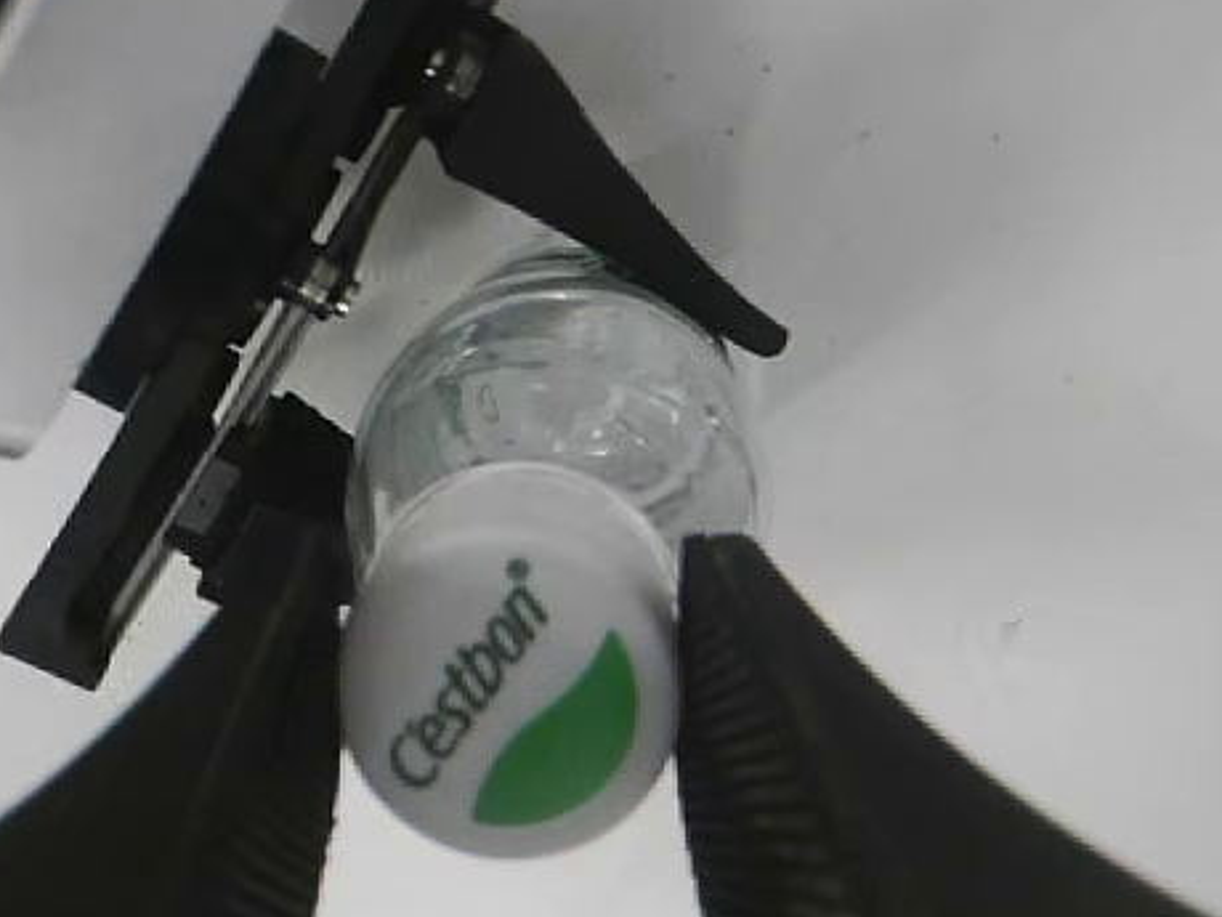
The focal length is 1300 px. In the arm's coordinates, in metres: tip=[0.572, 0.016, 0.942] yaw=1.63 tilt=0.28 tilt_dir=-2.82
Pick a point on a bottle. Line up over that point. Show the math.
Bottle: pixel (553, 434)
Spot straight below the gripper: (514, 634)
Error right in the picture ≈ 0.003 m
Error up in the picture ≈ 0.009 m
Picture right, in the arm's axes = (cos(yaw), sin(yaw)) = (cos(1.63), sin(1.63)) = (-0.059, 0.998)
Picture up, in the arm's axes = (-sin(yaw), cos(yaw)) = (-0.998, -0.059)
Move = error right · picture right + error up · picture up = 0.003 · (-0.059, 0.998) + 0.009 · (-0.998, -0.059) = (-0.009, 0.002) m
Target = tip + move = (0.572, 0.016) + (-0.009, 0.002) = (0.563, 0.018) m
Distance to move = √((-0.009)² + 0.002²) = 0.009 m
Already lined up (within 0.02 m)? 0.009 < 0.02, so yes
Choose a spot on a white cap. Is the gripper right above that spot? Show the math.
White cap: pixel (511, 681)
Spot straight below the gripper: (514, 634)
Error right in the picture ≈ 0.000 m
Error up in the picture ≈ -0.001 m
Picture right, in the arm's axes = (cos(yaw), sin(yaw)) = (cos(1.63), sin(1.63)) = (-0.059, 0.998)
Picture up, in the arm's axes = (-sin(yaw), cos(yaw)) = (-0.998, -0.059)
Move = error right · picture right + error up · picture up = 0.000 · (-0.059, 0.998) + (-0.001) · (-0.998, -0.059) = (0.001, 0.000) m
Target = tip + move = (0.572, 0.016) + (0.001, 0.000) = (0.573, 0.016) m
Distance to move = √(0.001² + 0.000²) = 0.001 m
Lined up (within 0.02 m)? 0.001 < 0.02, so yes
